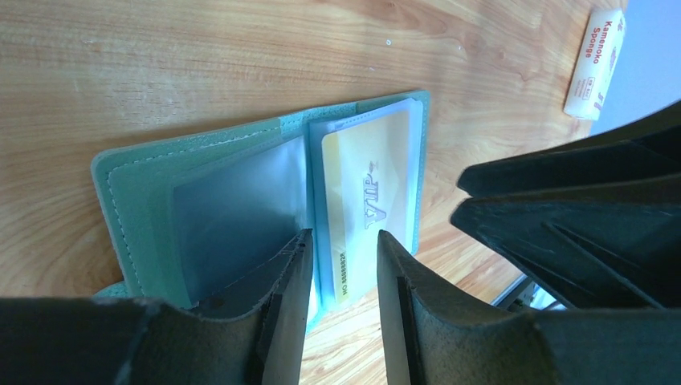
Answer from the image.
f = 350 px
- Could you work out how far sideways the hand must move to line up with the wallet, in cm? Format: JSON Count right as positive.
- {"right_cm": -4.3}
